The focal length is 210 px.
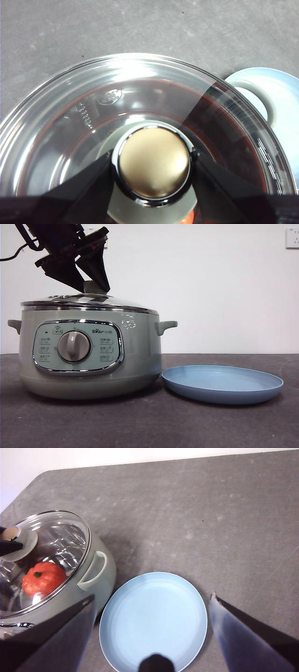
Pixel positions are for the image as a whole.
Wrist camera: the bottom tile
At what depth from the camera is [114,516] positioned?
62.6cm

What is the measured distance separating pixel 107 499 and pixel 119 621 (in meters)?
0.43

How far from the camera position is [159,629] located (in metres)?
0.39

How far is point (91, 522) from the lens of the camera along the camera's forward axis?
640 millimetres

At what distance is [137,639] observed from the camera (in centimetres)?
38.7

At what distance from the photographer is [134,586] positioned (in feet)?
1.46

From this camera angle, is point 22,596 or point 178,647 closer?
point 178,647

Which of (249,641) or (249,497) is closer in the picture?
(249,641)

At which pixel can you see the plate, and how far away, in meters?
(154, 620), 0.399 meters

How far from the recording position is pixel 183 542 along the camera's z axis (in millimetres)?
496

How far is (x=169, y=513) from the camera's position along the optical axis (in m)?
0.57

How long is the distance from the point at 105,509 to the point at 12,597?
36.1 cm

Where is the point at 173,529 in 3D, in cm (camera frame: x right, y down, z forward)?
(5.2, -7.4, 52.9)

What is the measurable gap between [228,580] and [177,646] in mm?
157

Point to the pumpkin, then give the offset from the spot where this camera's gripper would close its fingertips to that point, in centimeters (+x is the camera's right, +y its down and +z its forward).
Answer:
(44, 580), offset (-20.3, 1.3, 26.1)

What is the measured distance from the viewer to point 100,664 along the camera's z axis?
1.259 ft

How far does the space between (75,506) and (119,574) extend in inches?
14.30

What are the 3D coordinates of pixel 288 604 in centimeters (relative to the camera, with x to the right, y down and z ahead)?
(22.6, 7.5, 35.4)
